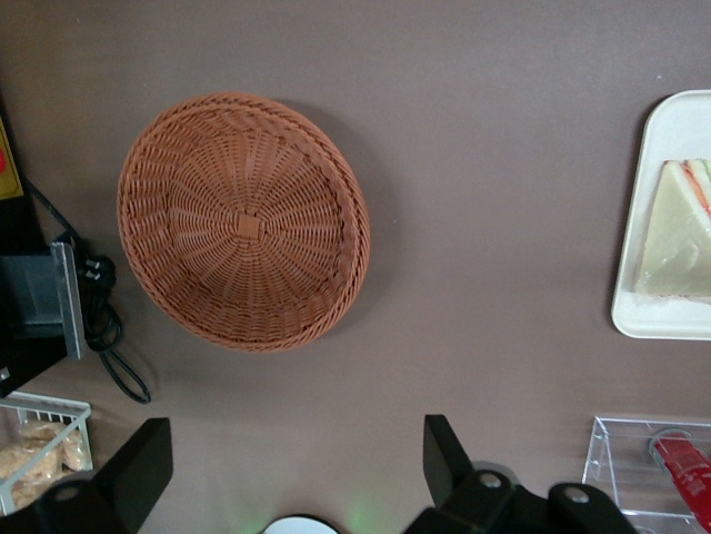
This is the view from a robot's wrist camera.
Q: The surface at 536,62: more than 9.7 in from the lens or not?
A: yep
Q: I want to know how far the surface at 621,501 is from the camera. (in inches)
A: roughly 23.3 in
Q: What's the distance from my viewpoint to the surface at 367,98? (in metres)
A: roughly 0.461 m
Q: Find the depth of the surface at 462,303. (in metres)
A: roughly 0.527 m
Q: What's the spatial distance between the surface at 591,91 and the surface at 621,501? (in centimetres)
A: roughly 53.9 cm
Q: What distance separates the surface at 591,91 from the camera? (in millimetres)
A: roughly 431 mm
